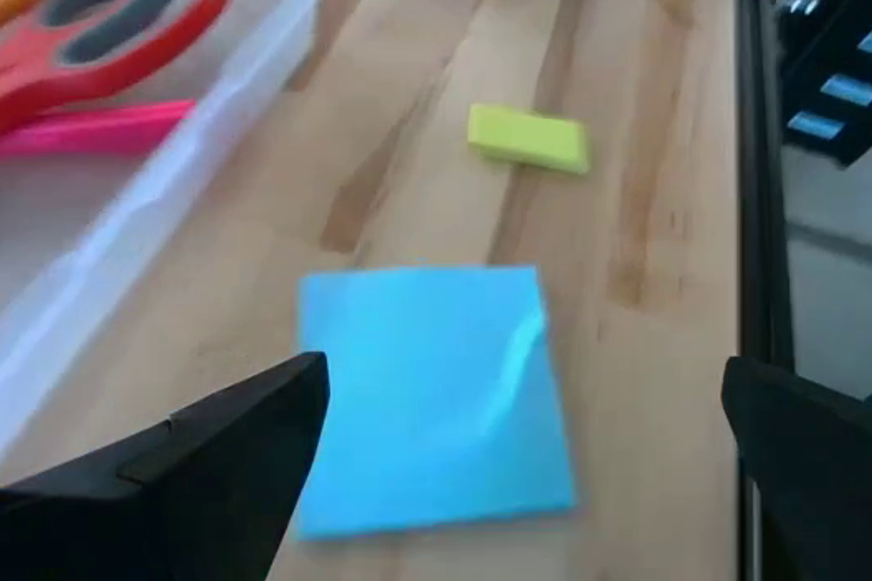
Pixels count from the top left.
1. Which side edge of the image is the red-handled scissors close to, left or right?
left
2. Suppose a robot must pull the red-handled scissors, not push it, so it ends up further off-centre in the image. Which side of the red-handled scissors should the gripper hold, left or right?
left
